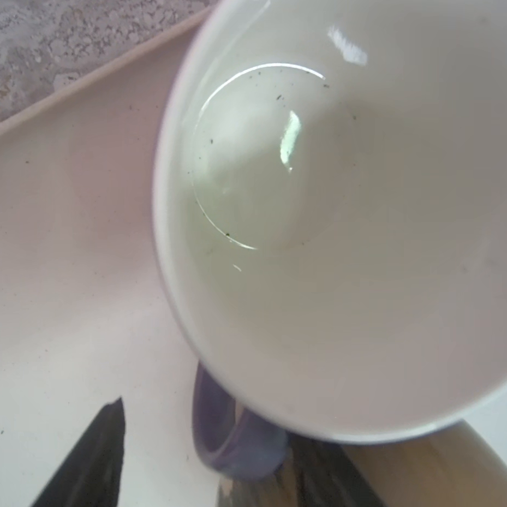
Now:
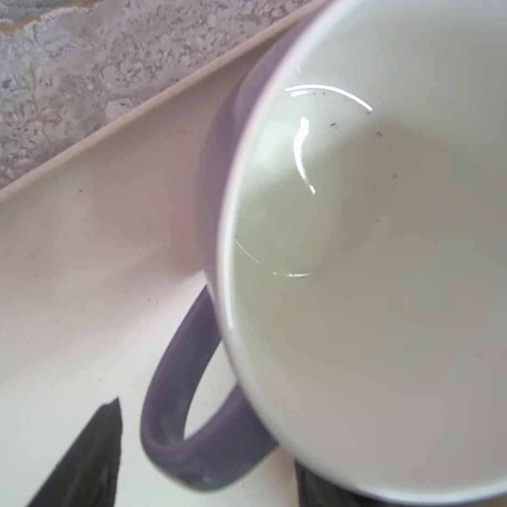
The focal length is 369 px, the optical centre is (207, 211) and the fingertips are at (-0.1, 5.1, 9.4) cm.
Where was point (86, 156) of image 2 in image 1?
[31, 125]
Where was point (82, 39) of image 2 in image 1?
[30, 11]
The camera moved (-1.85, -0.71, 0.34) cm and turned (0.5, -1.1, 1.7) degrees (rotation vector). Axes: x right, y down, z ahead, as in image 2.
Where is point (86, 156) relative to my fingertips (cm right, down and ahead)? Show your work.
Same point in image 1: (31, 125)
Lens distortion: small
Corrected for the turn = (31, 125) rotated by (-0.5, 1.1, -1.7) degrees = (38, 134)
Shift in x = 38 - 86 = -48 px
Pixels from centre = 38 - 207 = -169 px
Depth = (focal length * move right - pixels from centre * move ahead) / shift = (369 * (-1.85) - (-169) * 0.34) / (-48) = (-682.65 - (-57.46)) / (-48) = -625.19 / (-48) = 13.0 cm
Right of the camera = (x - centre x) * depth / focal length = (86 - 207) * 13.0 / 369 = -4.3 cm
Down from the camera = (y - centre y) * depth / focal length = (156 - 211) * 13.0 / 369 = -1.9 cm
Offset = (right, down, depth) - fingertips = (-4.3, -1.9, 13.0) - (-0.1, 5.1, 9.4) = (-4.2, -7.0, 3.6) cm
Is that point where the fingertips would close? no
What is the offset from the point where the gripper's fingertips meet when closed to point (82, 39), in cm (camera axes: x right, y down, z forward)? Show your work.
Same point in image 1: (30, 11)
Lens distortion: small
Corrected for the turn = (30, 11) rotated by (-0.5, 1.1, -1.7) degrees = (34, 22)
Shift in x = 34 - 82 = -48 px
Pixels from centre = 34 - 207 = -173 px
Depth = (focal length * move right - pixels from centre * move ahead) / shift = (369 * (-1.85) - (-173) * 0.34) / (-48) = (-682.65 - (-58.82)) / (-48) = -623.83 / (-48) = 13.0 cm
Right of the camera ~ -4.4 cm
Down from the camera ~ -5.7 cm
Offset = (right, down, depth) - fingertips = (-4.4, -5.7, 13.0) - (-0.1, 5.1, 9.4) = (-4.3, -10.8, 3.6) cm
Is that point where the fingertips would close? no
